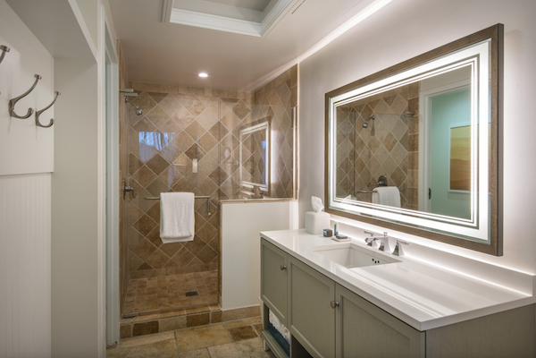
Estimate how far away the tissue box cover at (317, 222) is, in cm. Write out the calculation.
Edges: (304, 222), (330, 222)
Real span ≈ 18.4 cm
Span in pixels = 330 − 304 = 26 px
Focal length ≈ 340 px
Depth = focal length × real span / span in pixels = 340 × 18.4 / 26 = 240.6 cm
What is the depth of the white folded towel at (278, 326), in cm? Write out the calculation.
Edges: (269, 310), (289, 343)
Real span ≈ 26.1 cm
Span in pixels = √((289 − 269)² + (343 − 310)²) = 39 px
Depth = focal length × real span / span in pixels = 340 × 26.1 / 39 = 227.5 cm
